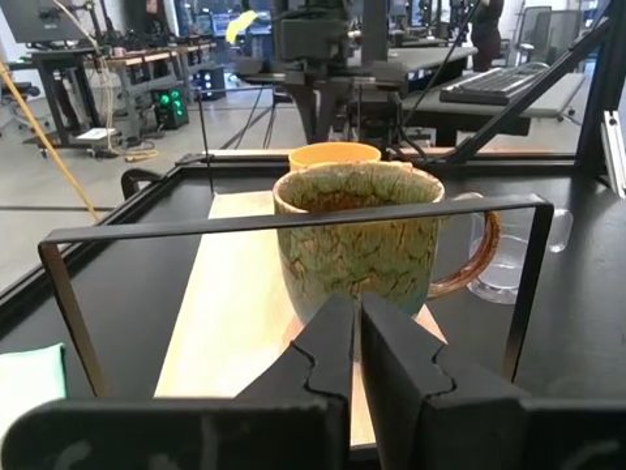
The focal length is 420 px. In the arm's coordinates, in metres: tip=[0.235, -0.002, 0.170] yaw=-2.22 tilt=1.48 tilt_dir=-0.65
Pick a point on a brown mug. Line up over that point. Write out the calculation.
Brown mug: at (361, 244)
Spot straight below the gripper: below the picture
Gap right in the picture ≈ 0.012 m
Gap up in the picture ≈ 0.103 m
Picture right, in the arm's axes = (cos(yaw), sin(yaw)) = (cos(-2.22), sin(-2.22)) = (-0.605, -0.797)
Picture up, in the arm's axes = (-sin(yaw), cos(yaw)) = (0.797, -0.605)
Move = gap right × picture right + gap up × picture up = 0.012 × (-0.605, -0.797) + 0.103 × (0.797, -0.605) = (0.075, -0.072) m
Goal = tip + move = (0.235, -0.002) + (0.075, -0.072) = (0.310, -0.074) m
Distance to move = √(0.075² + (-0.072)²) = 0.104 m
Lined up before moving (within 0.02 m)? 0.104 ≥ 0.02, so no
